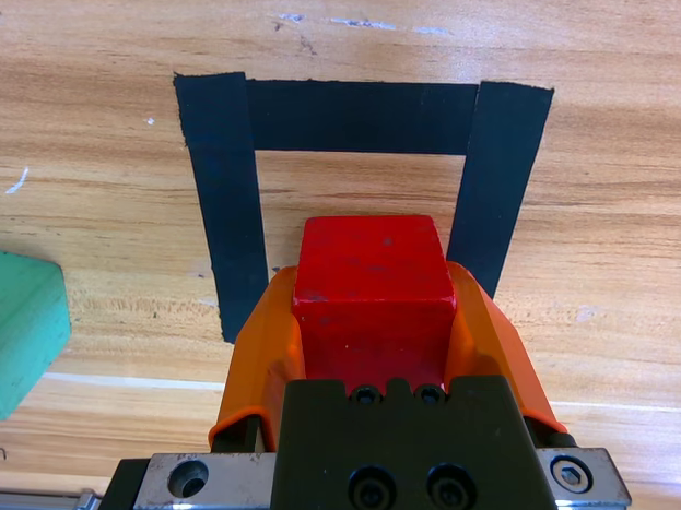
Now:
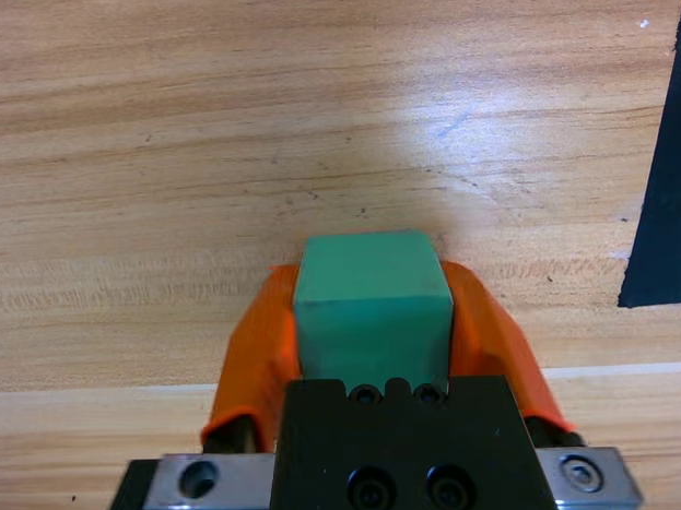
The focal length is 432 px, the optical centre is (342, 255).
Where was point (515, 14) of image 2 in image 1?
[31, 99]
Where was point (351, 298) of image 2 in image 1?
moved
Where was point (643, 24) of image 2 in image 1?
[150, 121]
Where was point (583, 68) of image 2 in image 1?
[112, 151]
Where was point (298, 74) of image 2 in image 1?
out of view
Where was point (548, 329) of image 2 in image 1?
[173, 352]
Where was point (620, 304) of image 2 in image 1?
[226, 339]
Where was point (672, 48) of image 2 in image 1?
[184, 144]
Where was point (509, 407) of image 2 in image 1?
on the gripper
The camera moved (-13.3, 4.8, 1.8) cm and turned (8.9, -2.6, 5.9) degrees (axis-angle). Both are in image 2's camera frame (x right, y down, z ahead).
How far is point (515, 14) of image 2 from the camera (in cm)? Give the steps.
In image 1: (31, 99)
Lens distortion: small
With the camera's turn undone = (31, 99) rotated by (-8.9, 2.6, -5.9) degrees = (60, 204)
Shift in x = 60 - 515 = -455 px
Pixels from centre = 60 - 342 = -282 px
Depth = (focal length * move right - pixels from centre * move ahead) / shift = (432 * (-13.3) - (-282) * 1.8) / (-455) = (-5745.6 - (-507.6)) / (-455) = -5238 / (-455) = 11.5 cm
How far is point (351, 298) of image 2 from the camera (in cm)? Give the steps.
In image 1: it moved, so can't triangulate
Depth by eye ~ 10.7 cm
